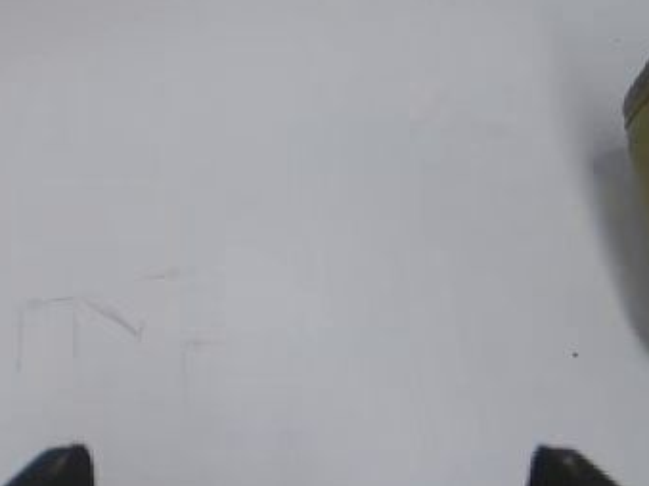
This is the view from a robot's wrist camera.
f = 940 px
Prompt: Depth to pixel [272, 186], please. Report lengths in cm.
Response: That's 49.2 cm.

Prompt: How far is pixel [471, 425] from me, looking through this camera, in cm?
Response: Pixel [471, 425] sits about 39.7 cm away.

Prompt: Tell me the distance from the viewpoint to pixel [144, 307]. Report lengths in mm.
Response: 437 mm from the camera.

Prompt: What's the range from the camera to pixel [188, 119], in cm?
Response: Looks like 52.7 cm.

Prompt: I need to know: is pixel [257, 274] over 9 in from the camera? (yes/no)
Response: Yes.

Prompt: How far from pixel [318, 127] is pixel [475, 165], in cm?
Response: Looks like 8.8 cm.

